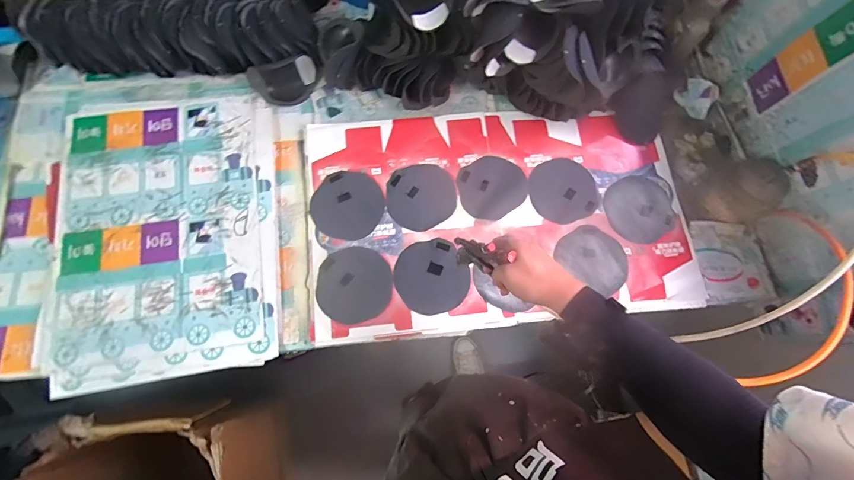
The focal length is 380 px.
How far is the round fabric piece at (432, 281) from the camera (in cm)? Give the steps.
Opposite edges: (393, 276), (470, 276)
True span ≈ 15.3 cm
Apparent span = 470 - 393 = 77 px
Depth = focal length · true span / apparent span = 380 · 15.3 / 77 = 75.5 cm
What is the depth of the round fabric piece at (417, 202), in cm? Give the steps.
Opposite edges: (385, 199), (457, 199)
True span ≈ 15.1 cm
Apparent span = 457 - 385 = 72 px
Depth = focal length · true span / apparent span = 380 · 15.1 / 72 = 79.7 cm
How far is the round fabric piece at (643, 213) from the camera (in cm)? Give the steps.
Opposite edges: (604, 211), (674, 211)
True span ≈ 15.2 cm
Apparent span = 674 - 604 = 70 px
Depth = focal length · true span / apparent span = 380 · 15.2 / 70 = 82.5 cm
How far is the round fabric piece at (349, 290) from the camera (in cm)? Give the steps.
Opposite edges: (353, 246), (353, 324)
True span ≈ 15.3 cm
Apparent span = 324 - 246 = 78 px
Depth = focal length · true span / apparent span = 380 · 15.3 / 78 = 74.5 cm
